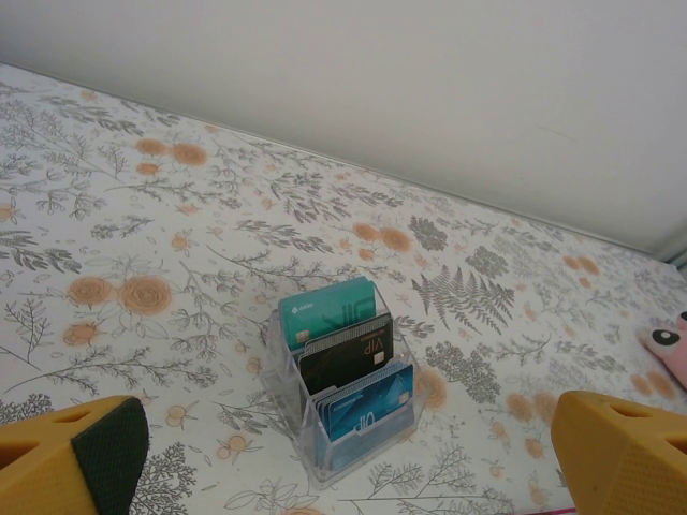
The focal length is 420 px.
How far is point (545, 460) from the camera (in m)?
0.390
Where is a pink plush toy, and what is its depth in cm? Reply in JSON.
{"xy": [667, 343], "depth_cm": 55.0}
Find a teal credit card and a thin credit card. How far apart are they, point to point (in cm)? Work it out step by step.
Teal credit card: pixel (316, 313), depth ≈ 32.3 cm
Thin credit card: pixel (356, 351), depth ≈ 32.6 cm
Gap across the image ≈ 4.3 cm
Depth gap = 32.6 - 32.3 = 0.3 cm
Total distance = √(gap across the image² + depth gap²) = √(4.3² + 0.3²) = 4.3 cm
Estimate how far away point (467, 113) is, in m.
0.614
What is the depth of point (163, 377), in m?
0.312
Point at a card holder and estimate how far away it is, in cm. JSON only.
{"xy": [327, 460], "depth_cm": 28.8}
